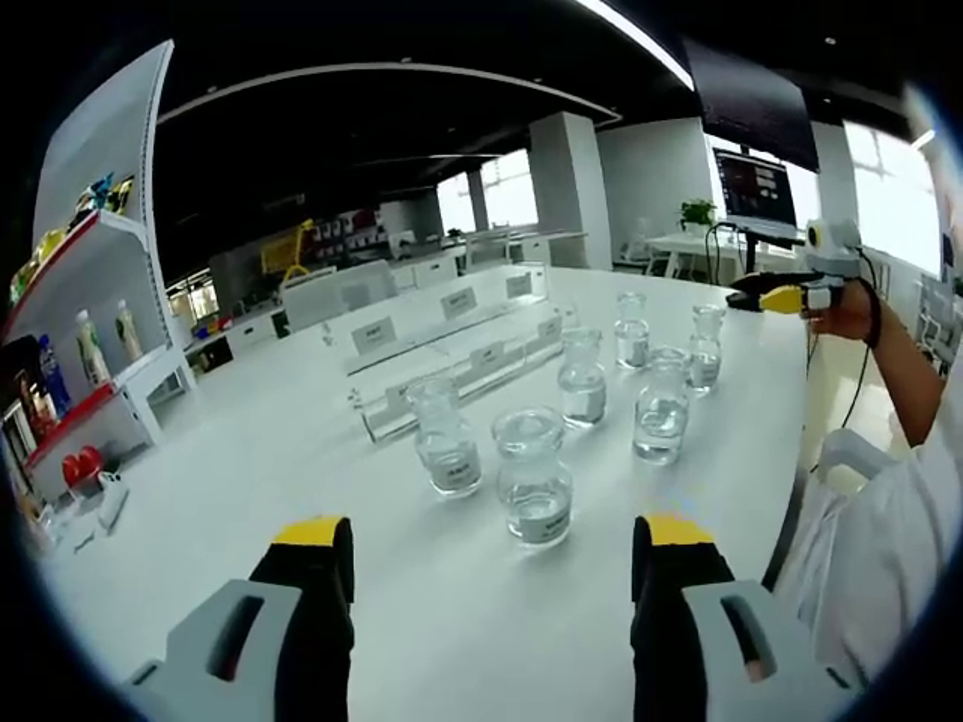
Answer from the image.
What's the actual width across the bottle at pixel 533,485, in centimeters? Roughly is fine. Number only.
4

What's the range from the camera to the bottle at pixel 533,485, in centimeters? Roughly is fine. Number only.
17

